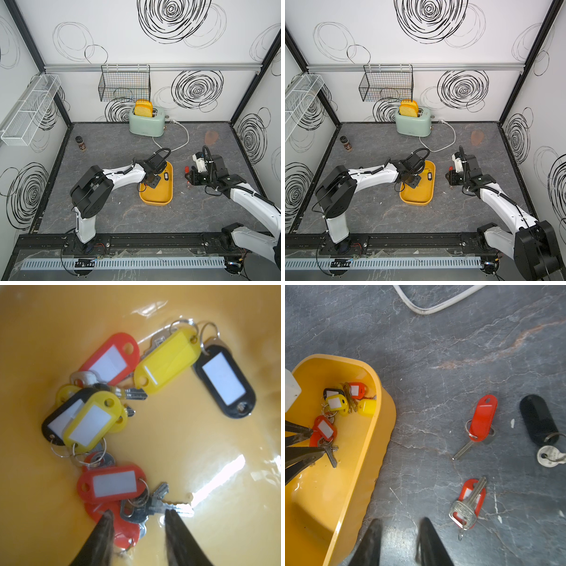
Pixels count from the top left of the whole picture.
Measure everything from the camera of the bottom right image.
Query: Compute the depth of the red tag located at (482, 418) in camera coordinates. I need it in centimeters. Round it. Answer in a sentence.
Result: The z-distance from the camera to the red tag located at (482, 418) is 18 cm.
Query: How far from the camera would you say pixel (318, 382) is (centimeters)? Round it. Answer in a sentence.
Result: The depth of pixel (318, 382) is 23 cm.
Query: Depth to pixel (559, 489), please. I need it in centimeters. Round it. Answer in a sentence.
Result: From where the picture was taken, pixel (559, 489) is about 17 cm away.
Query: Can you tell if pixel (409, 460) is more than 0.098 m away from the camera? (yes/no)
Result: yes
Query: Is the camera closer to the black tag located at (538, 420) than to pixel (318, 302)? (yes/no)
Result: yes
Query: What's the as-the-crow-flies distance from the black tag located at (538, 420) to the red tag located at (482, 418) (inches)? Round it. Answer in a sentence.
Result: The distance of the black tag located at (538, 420) from the red tag located at (482, 418) is about 2 in.
